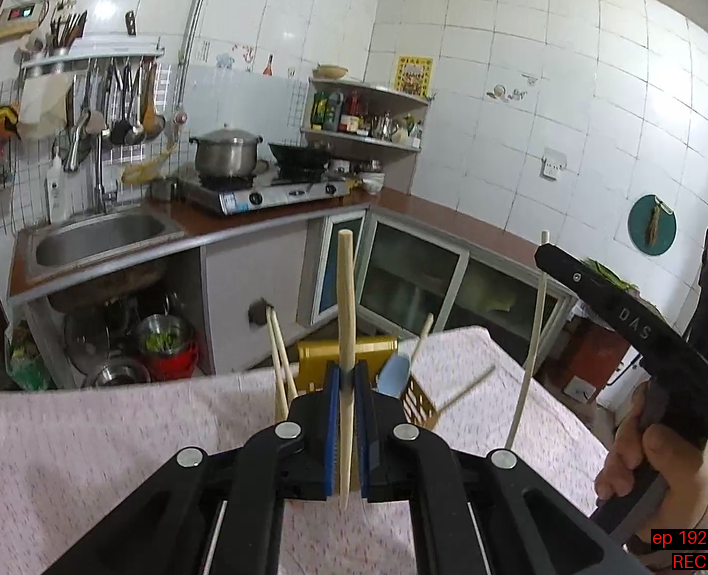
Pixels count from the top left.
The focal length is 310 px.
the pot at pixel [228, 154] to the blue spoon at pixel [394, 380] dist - 101.5cm
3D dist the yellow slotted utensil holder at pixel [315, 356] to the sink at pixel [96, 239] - 93.4cm
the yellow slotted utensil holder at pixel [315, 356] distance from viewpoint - 29.3cm
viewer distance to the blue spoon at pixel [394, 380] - 32.8cm
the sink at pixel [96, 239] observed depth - 74.8cm
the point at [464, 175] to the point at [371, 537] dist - 188.8cm
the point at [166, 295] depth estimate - 115.4cm
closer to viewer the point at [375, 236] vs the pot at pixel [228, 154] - the pot at pixel [228, 154]
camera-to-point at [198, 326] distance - 106.4cm
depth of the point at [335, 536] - 26.1cm
